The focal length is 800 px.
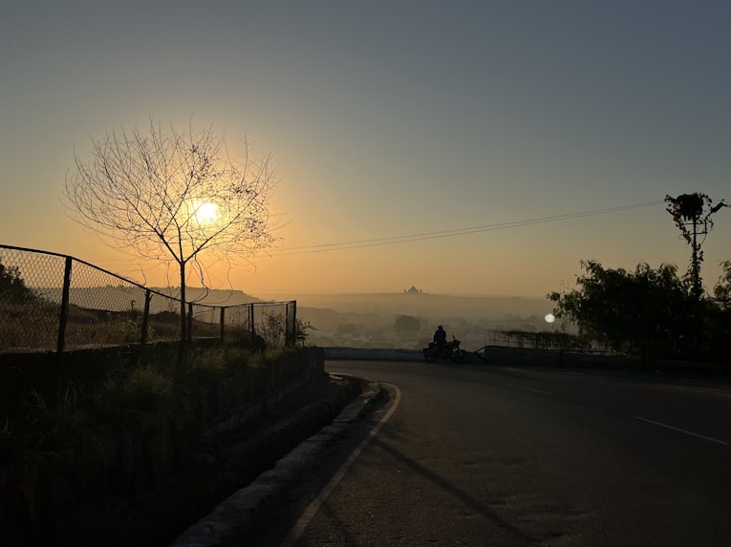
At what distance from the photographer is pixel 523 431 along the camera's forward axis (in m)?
13.7

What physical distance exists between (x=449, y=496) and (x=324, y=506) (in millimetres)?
1363

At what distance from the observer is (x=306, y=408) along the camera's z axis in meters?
16.2

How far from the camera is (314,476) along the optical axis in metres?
9.70

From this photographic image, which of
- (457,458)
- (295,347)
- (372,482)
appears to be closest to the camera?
(372,482)

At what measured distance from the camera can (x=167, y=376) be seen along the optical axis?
10.9 m

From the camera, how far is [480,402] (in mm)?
19390

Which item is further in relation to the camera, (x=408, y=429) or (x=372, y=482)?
(x=408, y=429)

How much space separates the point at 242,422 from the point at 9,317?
4808 mm

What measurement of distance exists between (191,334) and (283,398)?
254 cm

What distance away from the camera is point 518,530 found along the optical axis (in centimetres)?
703

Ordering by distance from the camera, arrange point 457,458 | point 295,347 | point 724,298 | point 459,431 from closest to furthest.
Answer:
point 457,458, point 459,431, point 295,347, point 724,298

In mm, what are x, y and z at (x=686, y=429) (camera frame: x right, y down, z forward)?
(5659, 2746, 14061)

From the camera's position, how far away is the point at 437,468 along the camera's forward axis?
10213 mm

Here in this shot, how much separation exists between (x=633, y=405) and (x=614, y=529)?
12302mm

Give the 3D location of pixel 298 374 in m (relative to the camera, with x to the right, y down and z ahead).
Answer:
(-1.71, 2.59, 20.44)

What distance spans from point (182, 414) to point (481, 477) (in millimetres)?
3551

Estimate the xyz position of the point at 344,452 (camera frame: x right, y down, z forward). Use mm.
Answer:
(-305, 2607, 11697)

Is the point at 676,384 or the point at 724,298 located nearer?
the point at 676,384

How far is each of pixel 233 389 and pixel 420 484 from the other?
166 inches

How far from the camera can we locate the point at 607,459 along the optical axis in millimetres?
10744

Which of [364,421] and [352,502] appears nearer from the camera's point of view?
[352,502]

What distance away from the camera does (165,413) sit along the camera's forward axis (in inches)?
323
